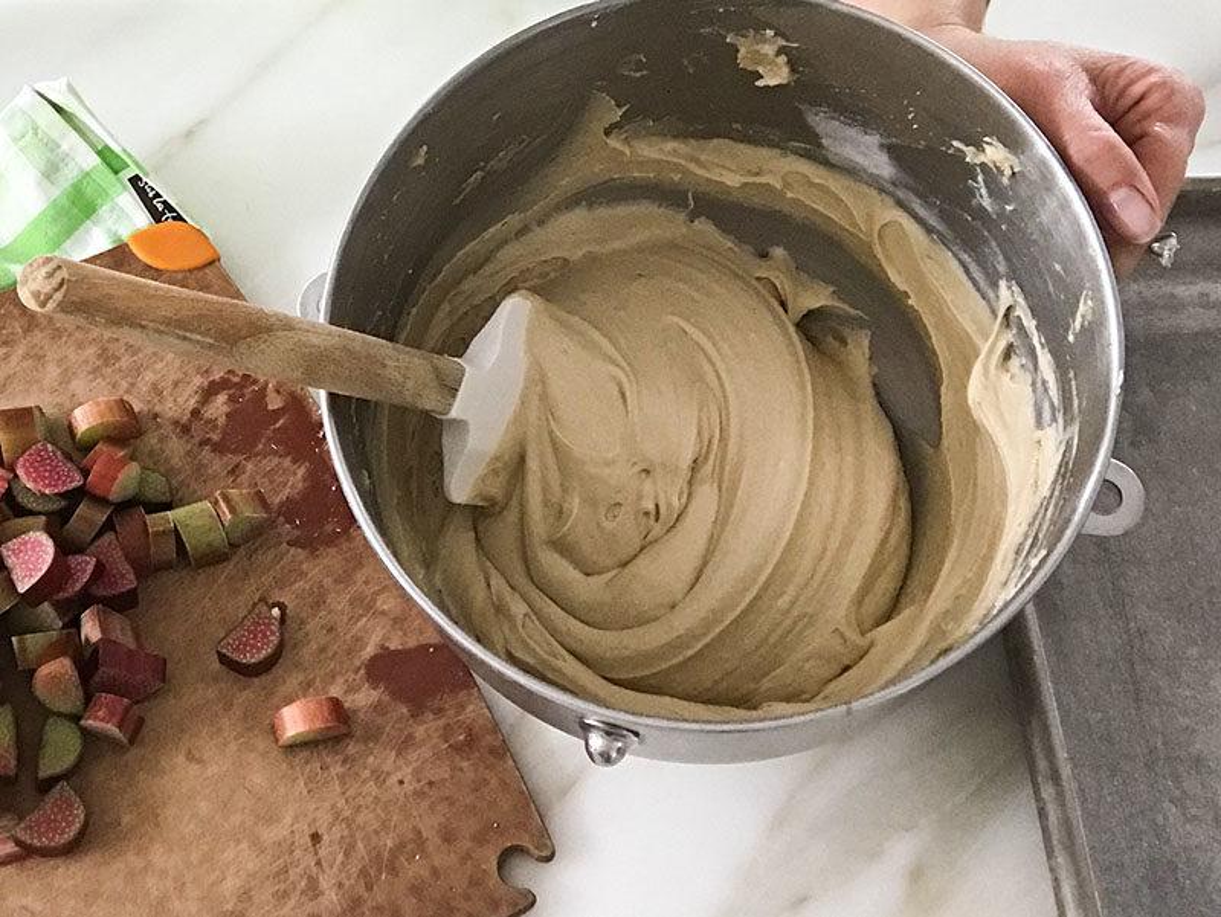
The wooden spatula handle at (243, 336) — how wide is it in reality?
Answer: The true width of the wooden spatula handle at (243, 336) is 0.017 m.
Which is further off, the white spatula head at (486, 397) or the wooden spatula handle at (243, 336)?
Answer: Checking the white spatula head at (486, 397) against the wooden spatula handle at (243, 336), the farther from the camera turns out to be the white spatula head.
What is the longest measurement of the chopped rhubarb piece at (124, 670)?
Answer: In real life, the chopped rhubarb piece at (124, 670) is about 0.025 m long.
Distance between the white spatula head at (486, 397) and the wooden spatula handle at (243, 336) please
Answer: The 3D distance between the white spatula head at (486, 397) and the wooden spatula handle at (243, 336) comes to 0.102 m.
